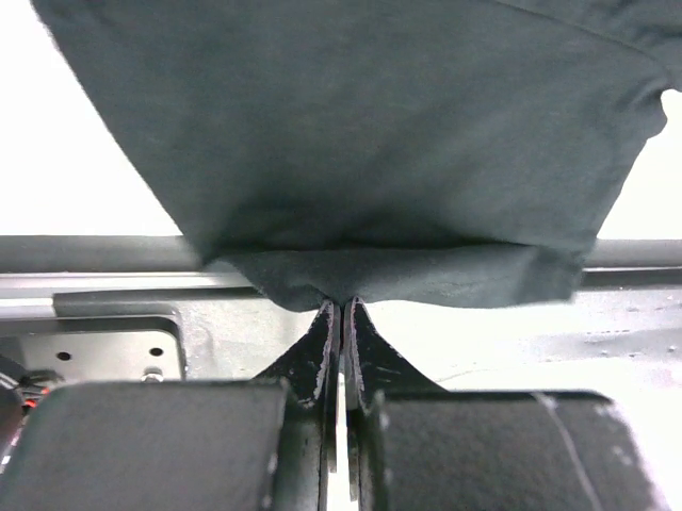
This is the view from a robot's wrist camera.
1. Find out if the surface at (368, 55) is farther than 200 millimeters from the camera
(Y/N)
N.
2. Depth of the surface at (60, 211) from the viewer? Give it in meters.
0.162 meters.
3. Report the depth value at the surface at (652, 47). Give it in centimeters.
16.4 centimeters.
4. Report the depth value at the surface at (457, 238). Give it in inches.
8.0 inches.
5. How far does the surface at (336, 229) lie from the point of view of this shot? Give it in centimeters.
18.7 centimeters.
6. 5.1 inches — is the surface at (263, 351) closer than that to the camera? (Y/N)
N.
